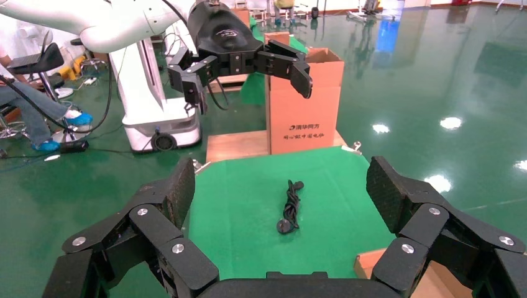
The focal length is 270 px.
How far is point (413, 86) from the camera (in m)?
2.768
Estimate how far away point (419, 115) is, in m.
2.278
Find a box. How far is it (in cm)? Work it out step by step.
Pixel: (301, 117)
Opposite edges: (266, 101), (339, 101)
Span in the image = 339 - 266 = 73 px
Actual span ≈ 40.6 cm
Distance from the camera = focal length × actual span / span in the image = 270 × 40.6 / 73 = 150.2 cm
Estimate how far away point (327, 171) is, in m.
0.894
